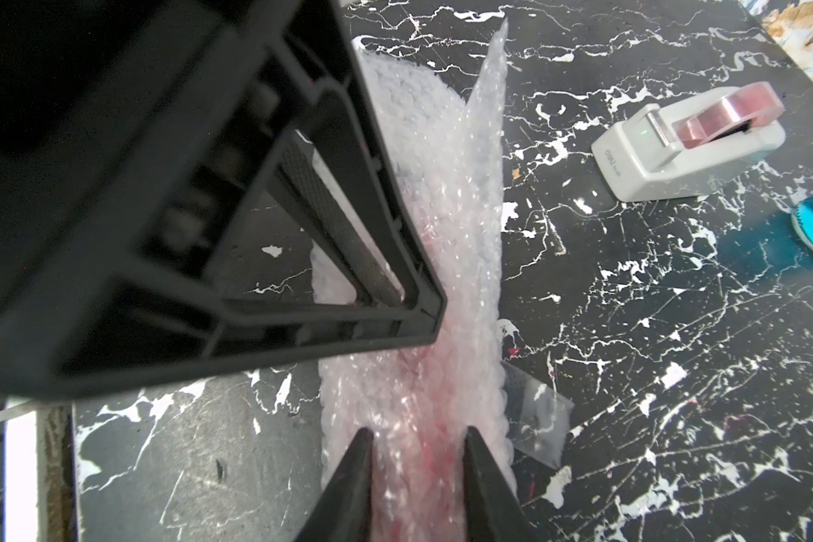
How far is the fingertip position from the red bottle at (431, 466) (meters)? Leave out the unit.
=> 0.009
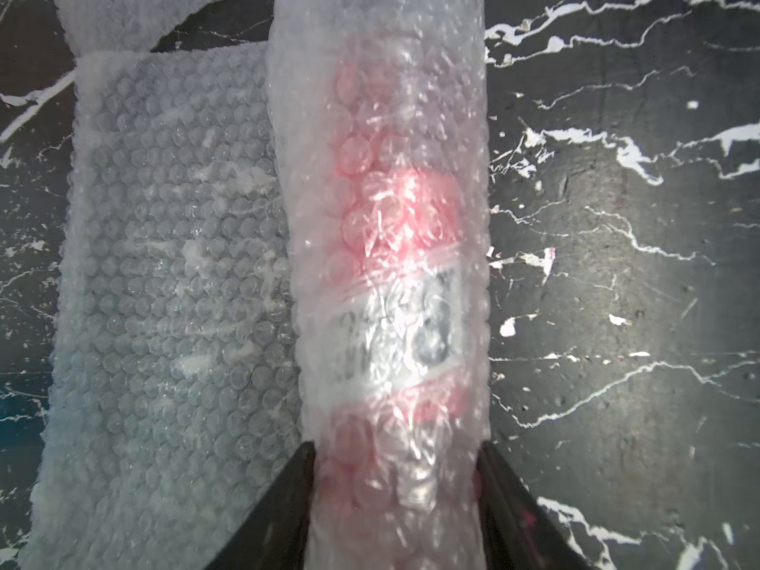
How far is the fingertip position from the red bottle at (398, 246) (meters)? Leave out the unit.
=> 0.059
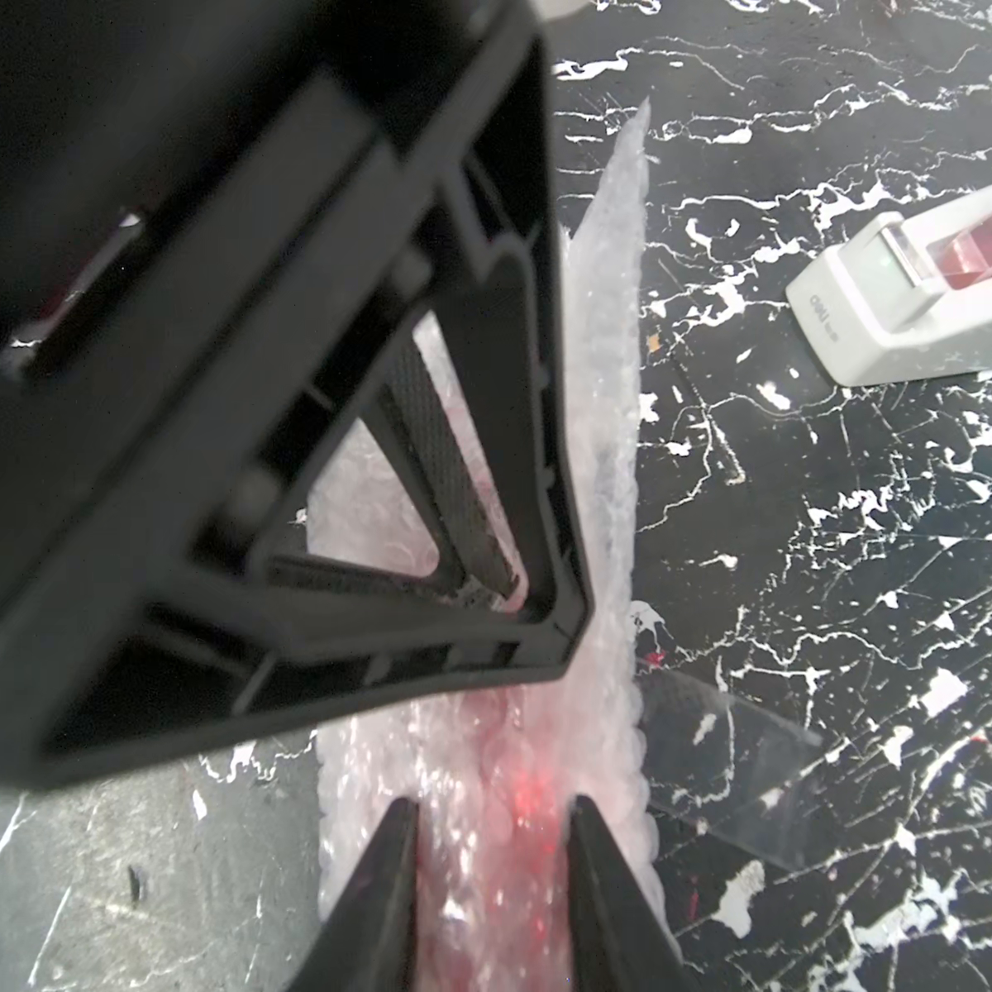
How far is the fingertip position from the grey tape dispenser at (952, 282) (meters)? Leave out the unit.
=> 0.241
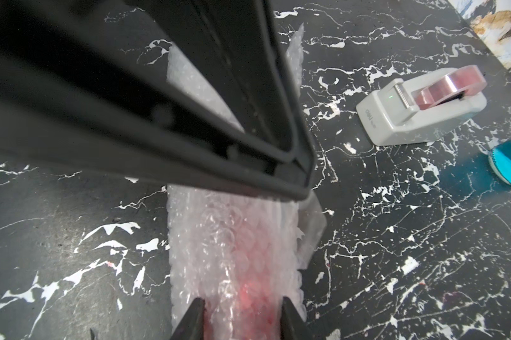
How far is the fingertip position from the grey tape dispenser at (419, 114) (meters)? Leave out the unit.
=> 0.243
